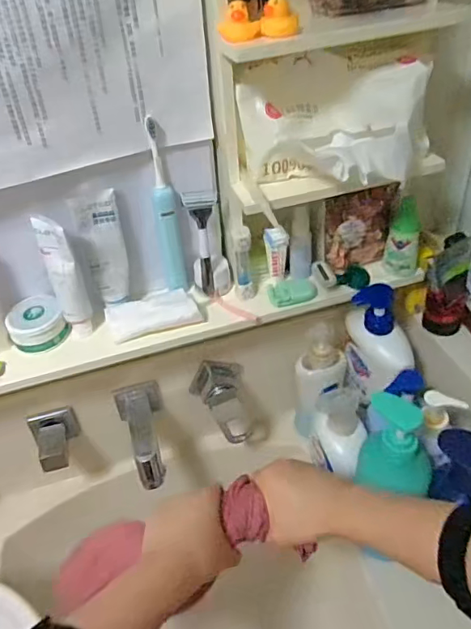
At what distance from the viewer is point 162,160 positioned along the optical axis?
0.522 m

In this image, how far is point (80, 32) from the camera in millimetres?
411

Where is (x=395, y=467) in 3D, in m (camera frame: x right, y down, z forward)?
(0.164, 0.154, 0.543)

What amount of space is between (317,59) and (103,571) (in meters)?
0.559

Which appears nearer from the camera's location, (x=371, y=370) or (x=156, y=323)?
(x=156, y=323)

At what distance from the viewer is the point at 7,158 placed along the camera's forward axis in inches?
17.60

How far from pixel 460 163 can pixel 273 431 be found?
0.474 metres

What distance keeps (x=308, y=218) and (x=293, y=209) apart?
2.5 centimetres

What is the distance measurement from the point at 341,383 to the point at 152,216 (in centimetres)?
37.5

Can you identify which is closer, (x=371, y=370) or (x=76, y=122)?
(x=76, y=122)

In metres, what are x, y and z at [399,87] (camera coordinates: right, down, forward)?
(0.165, -0.230, 0.474)

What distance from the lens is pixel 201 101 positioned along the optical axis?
0.492 metres

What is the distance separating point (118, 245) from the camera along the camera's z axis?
554mm

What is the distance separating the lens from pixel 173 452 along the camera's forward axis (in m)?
0.782

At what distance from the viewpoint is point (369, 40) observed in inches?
19.17

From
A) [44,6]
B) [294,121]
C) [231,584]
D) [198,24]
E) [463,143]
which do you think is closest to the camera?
[44,6]

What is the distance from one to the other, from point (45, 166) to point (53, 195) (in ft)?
0.134

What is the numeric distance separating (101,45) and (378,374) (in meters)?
0.507

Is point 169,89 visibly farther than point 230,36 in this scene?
Yes

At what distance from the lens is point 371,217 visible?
603 millimetres

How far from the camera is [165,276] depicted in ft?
2.022

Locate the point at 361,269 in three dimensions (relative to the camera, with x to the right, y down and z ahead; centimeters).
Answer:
(16.2, -6.2, 64.1)

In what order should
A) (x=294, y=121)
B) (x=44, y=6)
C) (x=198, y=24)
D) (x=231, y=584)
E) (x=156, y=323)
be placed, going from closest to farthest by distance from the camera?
1. (x=44, y=6)
2. (x=198, y=24)
3. (x=294, y=121)
4. (x=156, y=323)
5. (x=231, y=584)
